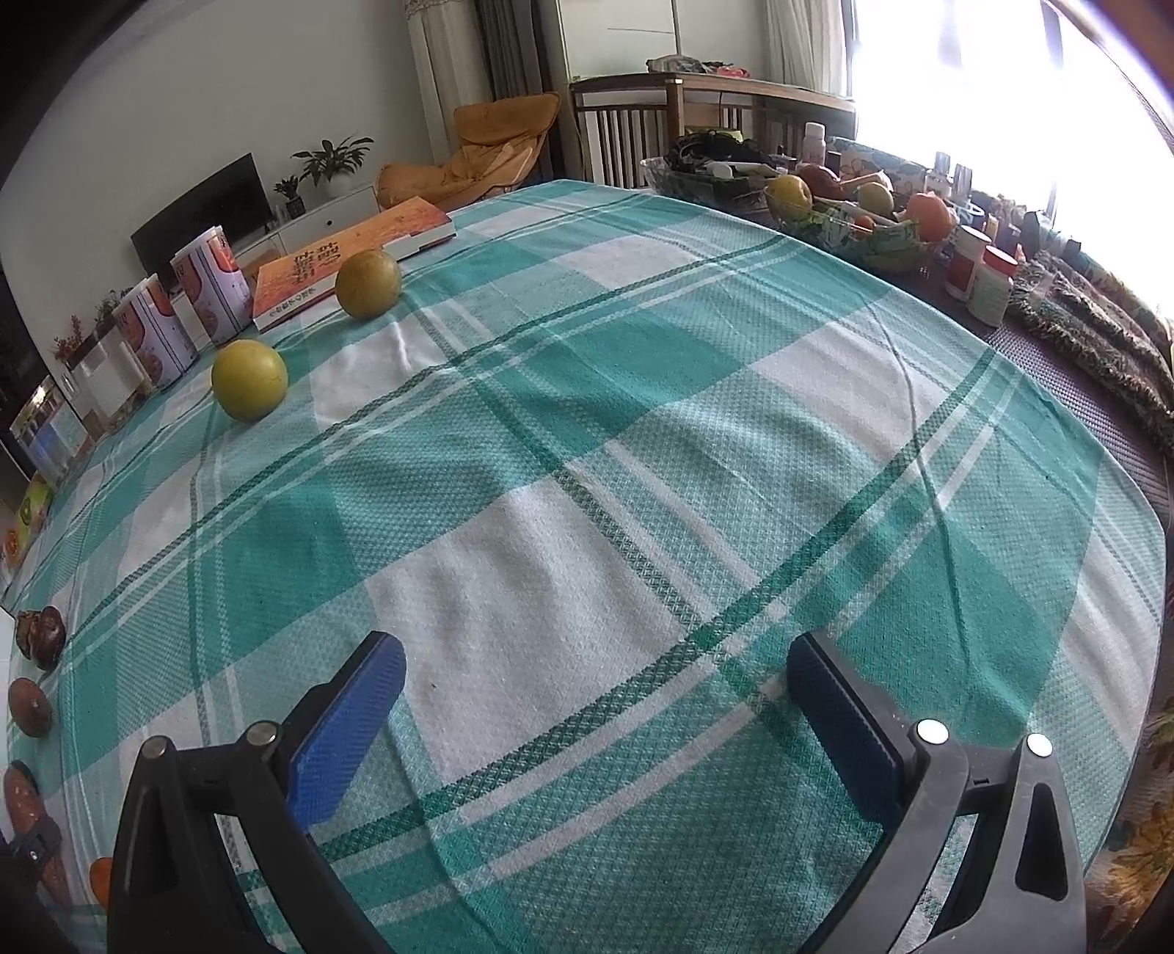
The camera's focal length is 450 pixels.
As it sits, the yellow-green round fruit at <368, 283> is 4.2 centimetres tall.
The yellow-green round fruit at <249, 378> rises 4.5 centimetres from the work surface.
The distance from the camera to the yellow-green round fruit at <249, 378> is 19.2 centimetres.
